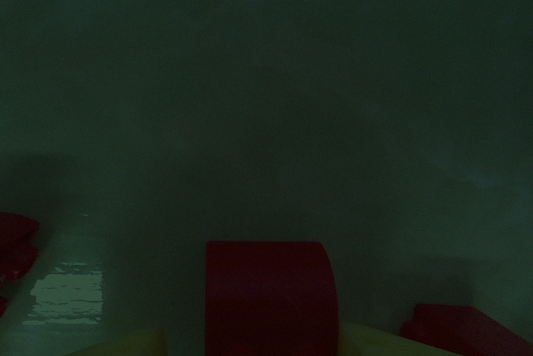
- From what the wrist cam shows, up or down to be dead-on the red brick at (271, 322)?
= up
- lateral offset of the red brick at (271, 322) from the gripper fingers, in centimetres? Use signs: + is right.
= 0.5
